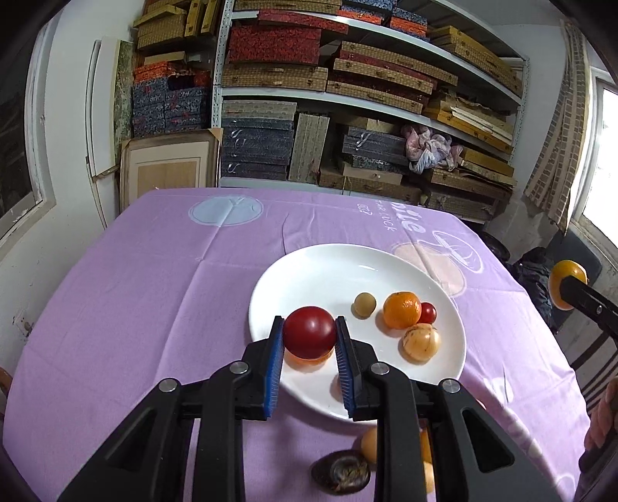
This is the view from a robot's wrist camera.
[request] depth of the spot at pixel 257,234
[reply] 0.418 m
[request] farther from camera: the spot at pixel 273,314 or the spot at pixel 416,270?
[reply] the spot at pixel 416,270
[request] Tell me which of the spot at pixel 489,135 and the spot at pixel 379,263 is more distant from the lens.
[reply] the spot at pixel 489,135
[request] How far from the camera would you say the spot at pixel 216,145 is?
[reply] 1.045 m
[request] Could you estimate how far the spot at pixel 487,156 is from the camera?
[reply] 1.067 m
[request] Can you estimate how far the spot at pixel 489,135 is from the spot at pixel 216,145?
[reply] 1.584 m
